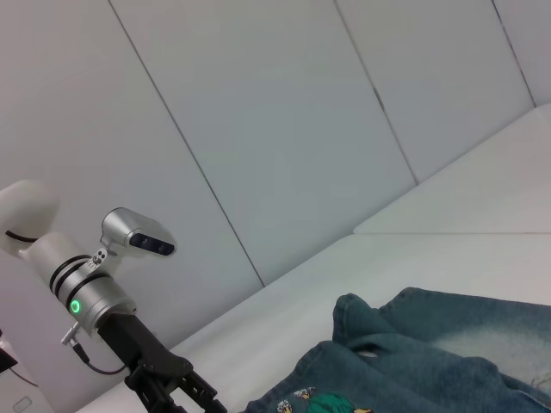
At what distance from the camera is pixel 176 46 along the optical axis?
35.53 inches

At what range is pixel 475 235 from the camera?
0.709 meters

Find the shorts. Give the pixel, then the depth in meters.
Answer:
(430, 353), 0.440 meters

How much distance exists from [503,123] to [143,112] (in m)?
0.791

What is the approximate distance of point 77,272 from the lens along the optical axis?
0.561 m

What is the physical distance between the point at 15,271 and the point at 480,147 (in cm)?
93.3

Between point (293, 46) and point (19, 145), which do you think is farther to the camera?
point (293, 46)

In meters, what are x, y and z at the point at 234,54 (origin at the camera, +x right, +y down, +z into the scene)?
(-0.082, -0.277, 0.941)

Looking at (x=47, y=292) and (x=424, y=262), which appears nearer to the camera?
(x=424, y=262)

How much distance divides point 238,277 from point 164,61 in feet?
1.319

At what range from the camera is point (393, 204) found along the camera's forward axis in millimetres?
1057

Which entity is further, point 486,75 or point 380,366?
point 486,75

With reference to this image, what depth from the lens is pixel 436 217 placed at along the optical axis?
859 millimetres

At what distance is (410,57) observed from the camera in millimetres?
1080

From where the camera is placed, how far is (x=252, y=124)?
959mm

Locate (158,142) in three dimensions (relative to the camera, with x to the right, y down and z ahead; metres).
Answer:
(-0.209, -0.113, 0.896)

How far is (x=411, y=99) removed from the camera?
1085mm

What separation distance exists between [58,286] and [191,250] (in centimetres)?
37.3
